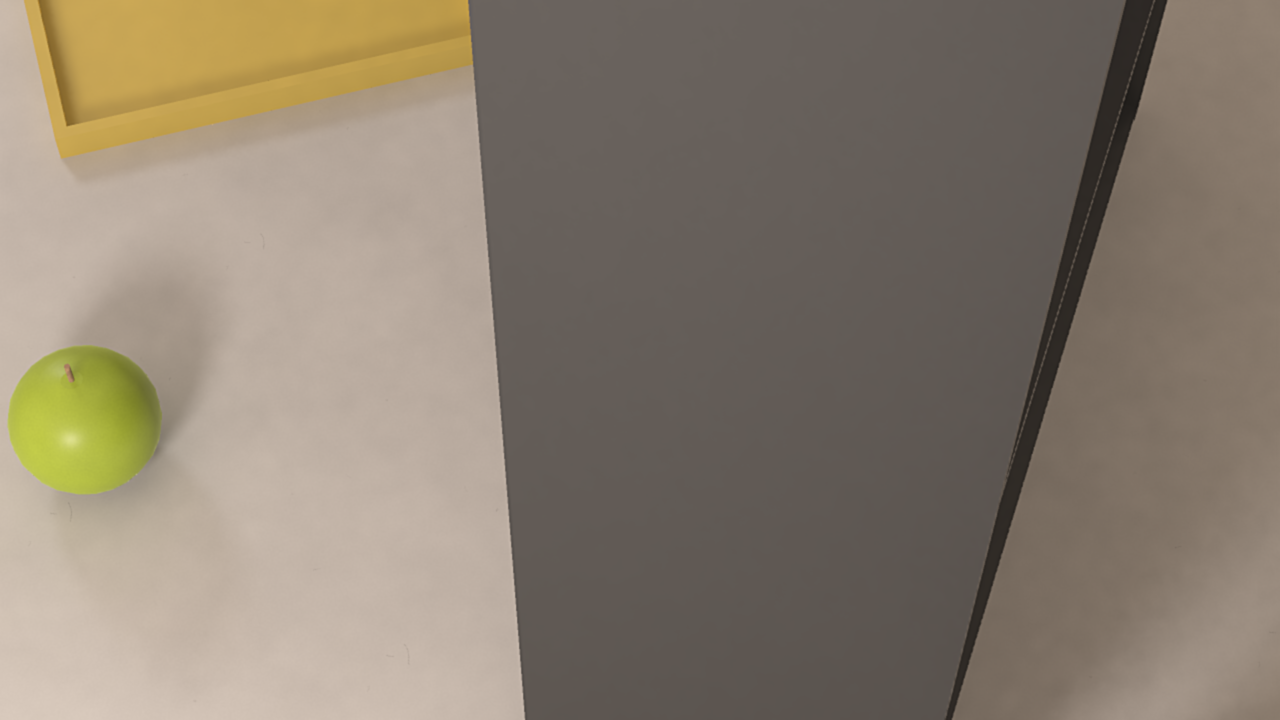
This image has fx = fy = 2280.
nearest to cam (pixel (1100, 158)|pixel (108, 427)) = pixel (1100, 158)
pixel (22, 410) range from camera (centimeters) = 96.4
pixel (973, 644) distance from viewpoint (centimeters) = 94.9
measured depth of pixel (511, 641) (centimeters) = 96.0
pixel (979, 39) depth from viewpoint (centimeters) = 51.4
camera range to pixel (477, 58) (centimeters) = 58.0
